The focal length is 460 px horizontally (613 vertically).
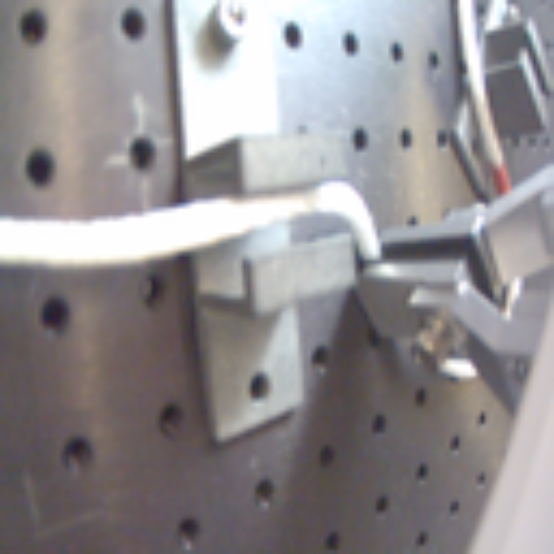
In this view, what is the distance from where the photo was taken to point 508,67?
0.173 metres

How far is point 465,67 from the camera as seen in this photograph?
18.8 cm

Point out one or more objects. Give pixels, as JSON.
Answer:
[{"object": "cable", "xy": [132, 235]}]

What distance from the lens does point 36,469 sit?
0.293 feet

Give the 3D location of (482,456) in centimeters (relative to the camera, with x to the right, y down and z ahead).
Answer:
(10.1, 6.6, 20.6)

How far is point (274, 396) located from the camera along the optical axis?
0.125 meters

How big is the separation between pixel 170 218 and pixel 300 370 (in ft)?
0.182

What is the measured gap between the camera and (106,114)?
3.86 inches

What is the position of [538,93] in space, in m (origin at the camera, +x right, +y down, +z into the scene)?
(0.116, -0.064, 0.176)

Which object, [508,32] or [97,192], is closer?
[97,192]

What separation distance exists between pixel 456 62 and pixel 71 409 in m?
0.182

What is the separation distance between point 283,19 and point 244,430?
9.1cm

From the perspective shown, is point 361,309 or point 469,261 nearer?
point 469,261

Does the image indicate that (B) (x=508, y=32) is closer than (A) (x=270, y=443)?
No

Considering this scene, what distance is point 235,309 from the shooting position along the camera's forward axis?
97 millimetres

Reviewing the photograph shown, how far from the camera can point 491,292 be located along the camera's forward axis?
0.116 m

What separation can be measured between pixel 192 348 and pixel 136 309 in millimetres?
17

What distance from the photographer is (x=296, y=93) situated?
13.1 centimetres
